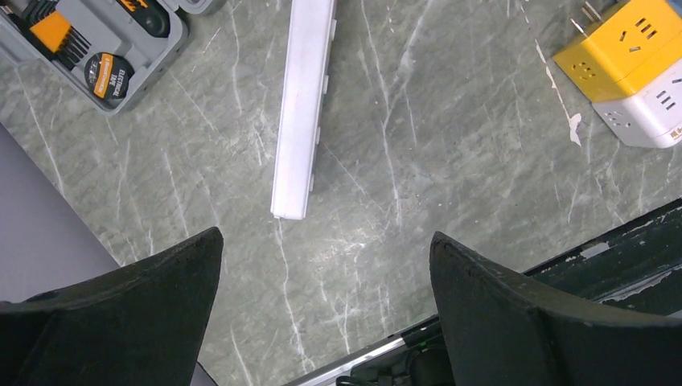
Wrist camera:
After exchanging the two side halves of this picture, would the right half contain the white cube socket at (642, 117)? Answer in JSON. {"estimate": "no"}
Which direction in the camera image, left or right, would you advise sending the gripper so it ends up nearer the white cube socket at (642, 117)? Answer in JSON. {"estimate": "right"}
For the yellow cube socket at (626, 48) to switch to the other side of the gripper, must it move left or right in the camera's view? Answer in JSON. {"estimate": "left"}
